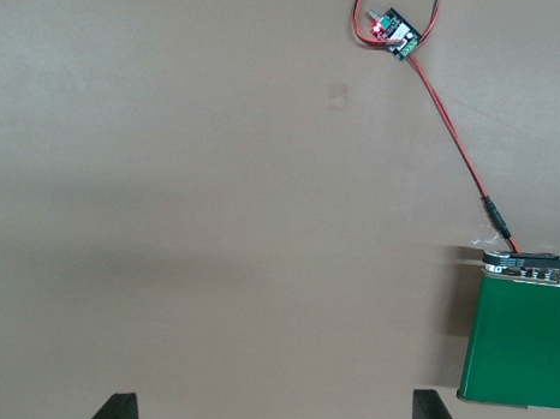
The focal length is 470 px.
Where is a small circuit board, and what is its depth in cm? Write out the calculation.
Position in the image: (391, 28)
Opposite edges: (371, 10), (412, 50)
Size in the image = sqrt((412 - 371)^2 + (50 - 10)^2) = 57 px
True size: about 6.5 cm
Depth = focal length * true size / size in the image = 470 * 6.5 / 57 = 53.6 cm
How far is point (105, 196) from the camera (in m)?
0.56
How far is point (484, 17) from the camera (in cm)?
52.9
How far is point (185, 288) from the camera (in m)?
0.58
